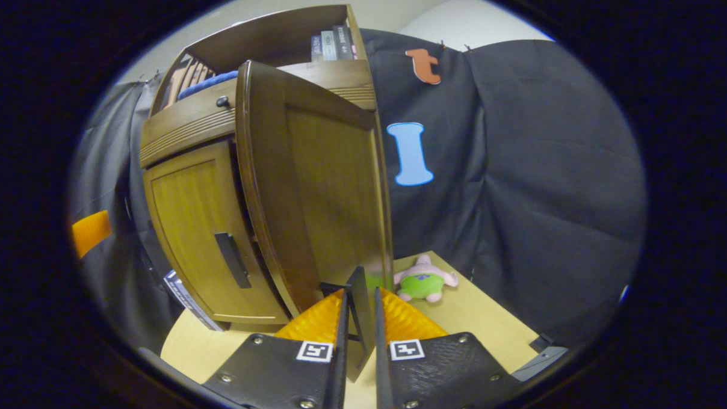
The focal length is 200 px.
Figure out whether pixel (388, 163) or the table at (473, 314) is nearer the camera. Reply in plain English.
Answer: Of the table at (473, 314) and pixel (388, 163), the lower depth value goes to the table at (473, 314).
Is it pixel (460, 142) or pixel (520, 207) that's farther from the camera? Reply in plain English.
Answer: Of pixel (460, 142) and pixel (520, 207), the one farther from the camera is pixel (460, 142).
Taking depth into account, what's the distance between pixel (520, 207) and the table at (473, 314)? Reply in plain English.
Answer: The distance of pixel (520, 207) from the table at (473, 314) is about 0.576 m.
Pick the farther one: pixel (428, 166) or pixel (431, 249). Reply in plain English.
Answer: Of pixel (428, 166) and pixel (431, 249), the more remote from the camera is pixel (431, 249).
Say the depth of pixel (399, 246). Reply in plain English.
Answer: Looking through the camera, pixel (399, 246) is about 0.881 m away.
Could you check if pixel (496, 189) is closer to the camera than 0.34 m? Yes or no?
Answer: No.
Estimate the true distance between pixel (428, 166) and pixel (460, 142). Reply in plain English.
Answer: The distance from pixel (428, 166) to pixel (460, 142) is 0.230 m.
